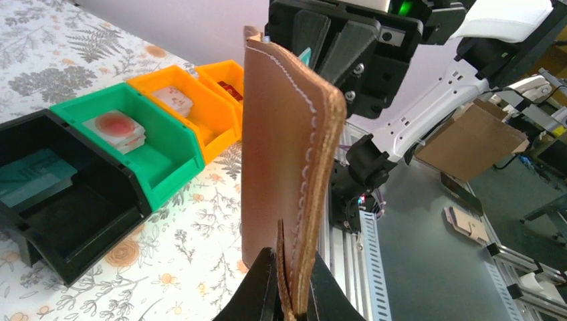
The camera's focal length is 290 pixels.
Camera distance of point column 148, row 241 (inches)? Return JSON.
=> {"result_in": 15.3}
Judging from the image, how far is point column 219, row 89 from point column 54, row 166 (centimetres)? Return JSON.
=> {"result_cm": 29.4}
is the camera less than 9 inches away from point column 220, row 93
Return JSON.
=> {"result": false}
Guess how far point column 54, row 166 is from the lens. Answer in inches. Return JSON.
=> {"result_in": 14.7}
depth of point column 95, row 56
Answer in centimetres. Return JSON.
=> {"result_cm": 57.9}
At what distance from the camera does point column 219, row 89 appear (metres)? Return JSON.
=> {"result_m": 0.559}
